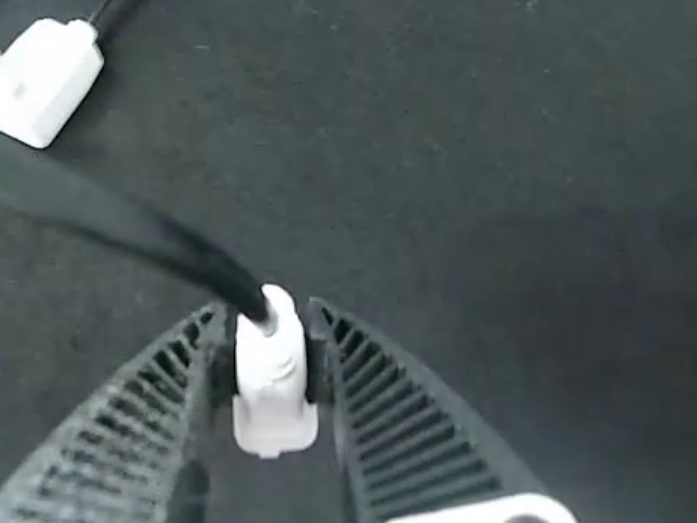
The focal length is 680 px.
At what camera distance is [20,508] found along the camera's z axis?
81 mm

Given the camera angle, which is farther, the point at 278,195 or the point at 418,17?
the point at 418,17

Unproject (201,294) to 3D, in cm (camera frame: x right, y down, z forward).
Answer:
(-5.5, 1.2, 25.3)

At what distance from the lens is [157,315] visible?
250 millimetres

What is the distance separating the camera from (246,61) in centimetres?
28.6

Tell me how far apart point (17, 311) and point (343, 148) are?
0.454 ft

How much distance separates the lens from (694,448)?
0.24m

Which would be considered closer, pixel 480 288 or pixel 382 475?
pixel 382 475

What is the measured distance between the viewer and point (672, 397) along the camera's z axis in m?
0.24

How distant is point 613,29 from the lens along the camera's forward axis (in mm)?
291

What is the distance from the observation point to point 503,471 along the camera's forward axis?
0.292 ft

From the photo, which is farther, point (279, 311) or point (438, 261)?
point (438, 261)

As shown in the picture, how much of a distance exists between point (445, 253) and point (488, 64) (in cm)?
8.7

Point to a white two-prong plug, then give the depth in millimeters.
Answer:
(273,388), 119 millimeters

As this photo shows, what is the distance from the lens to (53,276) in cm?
25.5

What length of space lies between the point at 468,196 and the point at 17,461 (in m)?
0.19

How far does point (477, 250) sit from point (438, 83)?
0.244ft

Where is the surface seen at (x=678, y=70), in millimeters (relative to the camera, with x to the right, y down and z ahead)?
(135, -79, 285)
